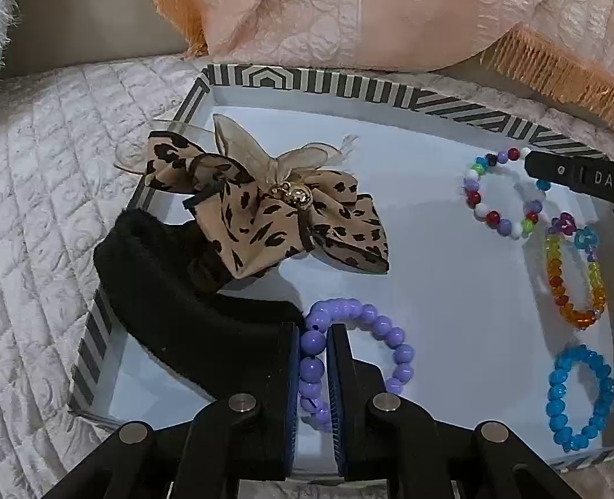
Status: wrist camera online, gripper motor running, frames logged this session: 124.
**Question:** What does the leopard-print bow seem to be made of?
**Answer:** Fabric

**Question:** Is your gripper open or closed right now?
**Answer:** It's mostly closed, with only a narrow gap between the fingertips.

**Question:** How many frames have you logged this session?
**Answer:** I've logged 124 frames this session.

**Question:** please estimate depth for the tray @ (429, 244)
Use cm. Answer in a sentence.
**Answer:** I'd say 19.6 cm.

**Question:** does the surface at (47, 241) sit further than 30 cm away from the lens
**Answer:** nope

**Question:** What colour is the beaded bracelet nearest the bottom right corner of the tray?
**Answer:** Bright blue

